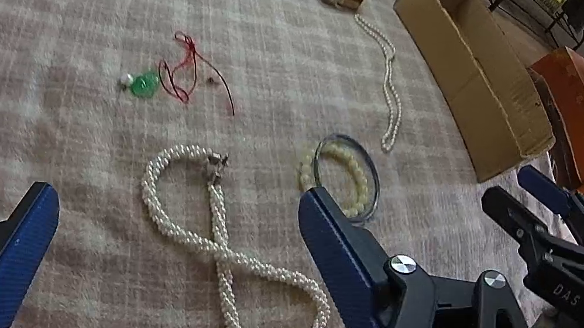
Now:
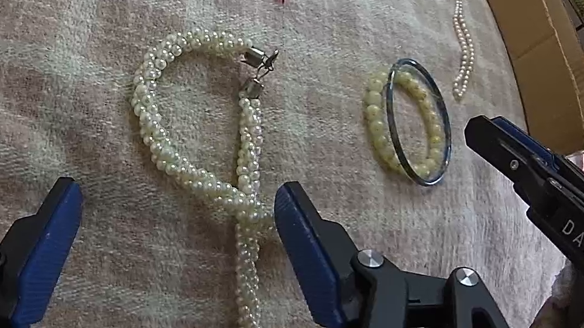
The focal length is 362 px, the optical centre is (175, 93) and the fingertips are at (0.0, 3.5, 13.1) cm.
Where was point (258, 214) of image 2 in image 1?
[227, 255]
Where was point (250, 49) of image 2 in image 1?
[211, 154]
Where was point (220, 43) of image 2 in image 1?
[192, 153]
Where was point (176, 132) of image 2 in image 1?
[170, 212]
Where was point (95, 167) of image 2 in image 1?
[125, 237]
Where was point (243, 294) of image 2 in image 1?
[225, 306]
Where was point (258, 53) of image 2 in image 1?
[216, 156]
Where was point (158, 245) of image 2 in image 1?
[168, 280]
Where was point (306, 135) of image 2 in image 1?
[256, 202]
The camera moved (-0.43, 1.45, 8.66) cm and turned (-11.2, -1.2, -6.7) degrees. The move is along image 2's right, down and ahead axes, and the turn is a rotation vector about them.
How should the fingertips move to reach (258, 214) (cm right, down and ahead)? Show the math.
Match in image 1: (227, 255)
Lens distortion: large, but it has little effect on this depth
Corrected for the turn = (227, 255) rotated by (11.2, 1.2, 6.7) degrees = (217, 181)
Disparity in x = 217 - 258 = -41 px
Pixels from centre = 217 - 175 = 42 px
Depth = (focal length × move right - pixels from centre × move ahead) / disparity = (362 × (-0.43) - 42 × 8.66) / (-41) = (-155.66 - 363.72) / (-41) = -519.38 / (-41) = 12.7 cm
Right of the camera ≈ 3.1 cm
Down from the camera ≈ 4.5 cm
Offset = (right, down, depth) - fingertips = (3.1, 4.5, 12.7) - (0.0, 3.5, 13.1) = (3.1, 1.0, -0.4) cm
Between the fingers? maybe
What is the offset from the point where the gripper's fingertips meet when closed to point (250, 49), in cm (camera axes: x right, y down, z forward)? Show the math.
Match in image 1: (211, 154)
Lens distortion: small
Corrected for the turn = (211, 154) rotated by (11.2, 1.2, 6.7) degrees = (215, 87)
Disparity in y = 87 - 49 = 38 px
Pixels from centre = 87 - 93 = -6 px
Depth = (focal length × move down - pixels from centre × move ahead) / disparity = (362 × 1.45 - (-6) × 8.66) / 38 = (524.9 - (-51.96)) / 38 = 576.86 / 38 = 15.2 cm
Right of the camera = (x - centre x) × depth / focal length = (250 - 175) × 15.2 / 362 = 3.1 cm
Down from the camera = (y - centre y) × depth / focal length = (49 - 93) × 15.2 / 362 = -1.8 cm
Offset = (right, down, depth) - fingertips = (3.1, -1.8, 15.2) - (0.0, 3.5, 13.1) = (3.1, -5.3, 2.1) cm
Between the fingers? no
